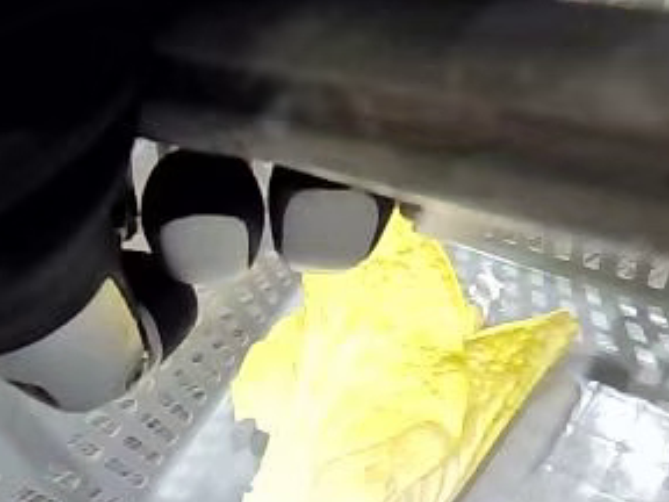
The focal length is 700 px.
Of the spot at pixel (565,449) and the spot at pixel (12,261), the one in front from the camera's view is the spot at pixel (12,261).
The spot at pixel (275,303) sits 340 millimeters from the camera.
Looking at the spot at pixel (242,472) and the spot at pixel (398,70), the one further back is the spot at pixel (242,472).
